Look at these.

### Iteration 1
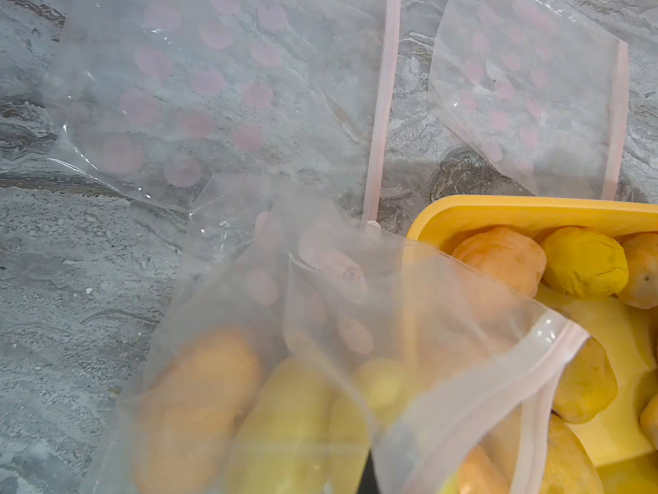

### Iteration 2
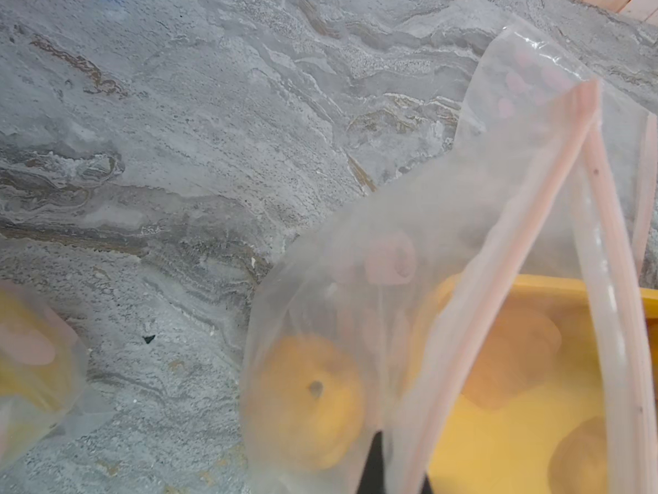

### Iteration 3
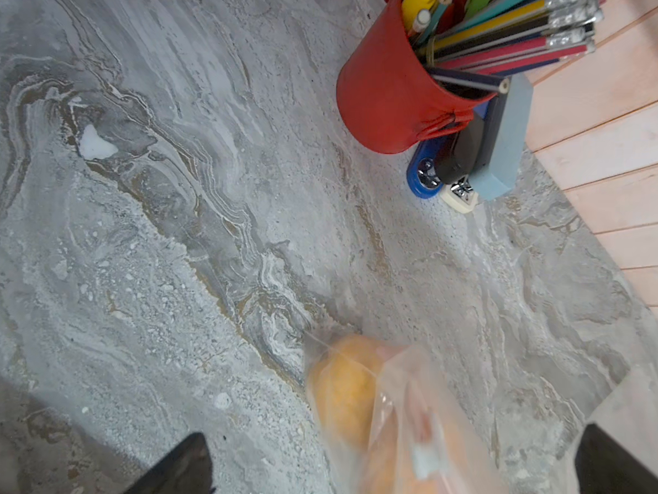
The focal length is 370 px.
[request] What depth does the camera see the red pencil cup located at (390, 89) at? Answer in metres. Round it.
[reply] ~0.25 m
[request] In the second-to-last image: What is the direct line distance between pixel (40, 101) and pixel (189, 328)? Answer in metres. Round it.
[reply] ~0.18 m
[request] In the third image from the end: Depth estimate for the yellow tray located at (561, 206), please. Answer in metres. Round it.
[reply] ~0.27 m
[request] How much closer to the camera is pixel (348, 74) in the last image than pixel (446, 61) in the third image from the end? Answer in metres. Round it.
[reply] 0.06 m
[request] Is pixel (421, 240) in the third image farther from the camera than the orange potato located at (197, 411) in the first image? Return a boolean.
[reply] true
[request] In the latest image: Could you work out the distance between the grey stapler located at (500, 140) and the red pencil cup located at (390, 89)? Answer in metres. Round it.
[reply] ~0.12 m
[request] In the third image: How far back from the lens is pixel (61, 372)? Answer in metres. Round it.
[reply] ~0.25 m
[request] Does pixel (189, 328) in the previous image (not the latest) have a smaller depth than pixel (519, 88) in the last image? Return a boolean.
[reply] true
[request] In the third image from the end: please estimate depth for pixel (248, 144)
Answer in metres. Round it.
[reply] ~0.31 m
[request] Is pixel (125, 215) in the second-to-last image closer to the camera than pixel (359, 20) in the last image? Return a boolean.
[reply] true
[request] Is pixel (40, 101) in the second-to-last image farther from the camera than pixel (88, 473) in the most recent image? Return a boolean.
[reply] true
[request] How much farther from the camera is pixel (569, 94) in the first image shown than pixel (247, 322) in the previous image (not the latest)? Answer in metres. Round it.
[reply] 0.09 m
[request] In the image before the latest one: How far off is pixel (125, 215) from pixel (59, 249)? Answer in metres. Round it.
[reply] ~0.04 m
